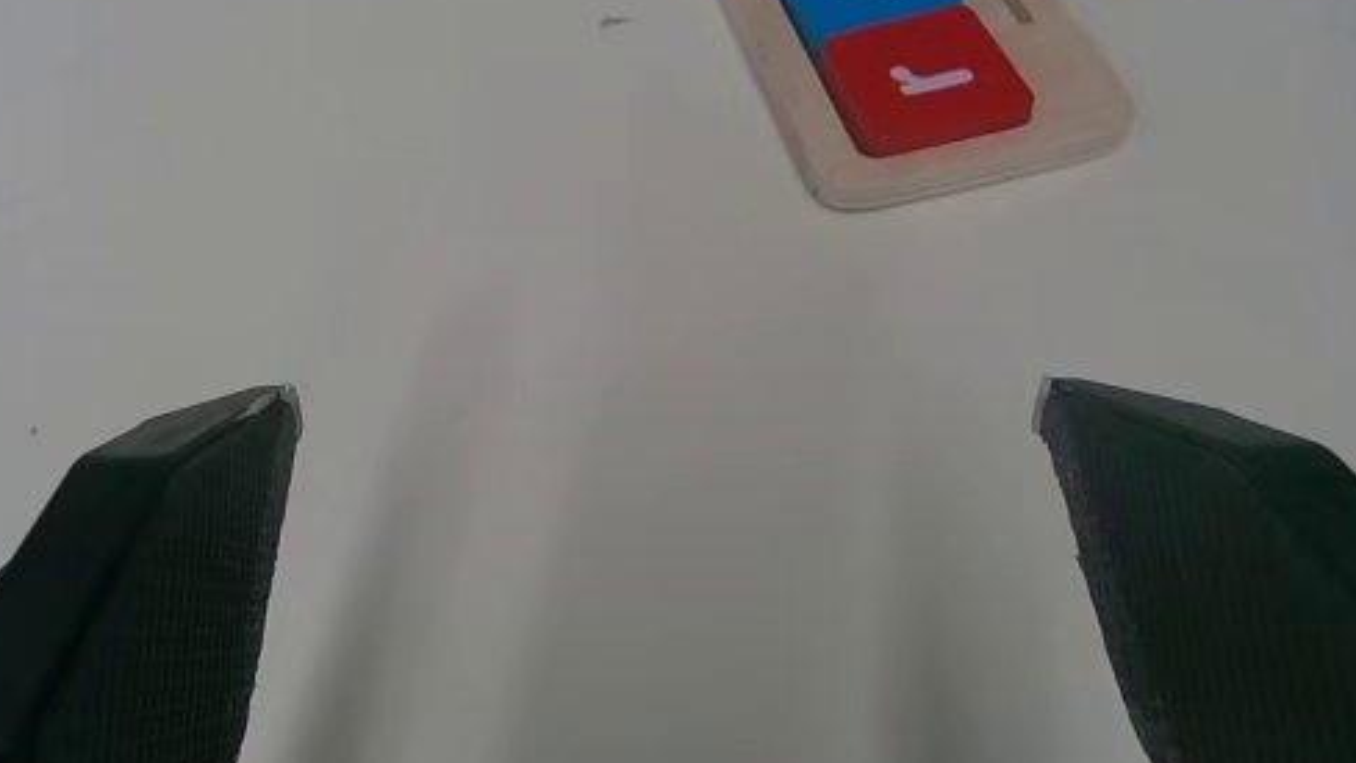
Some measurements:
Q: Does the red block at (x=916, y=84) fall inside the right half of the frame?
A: yes
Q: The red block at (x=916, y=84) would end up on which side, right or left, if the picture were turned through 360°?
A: right
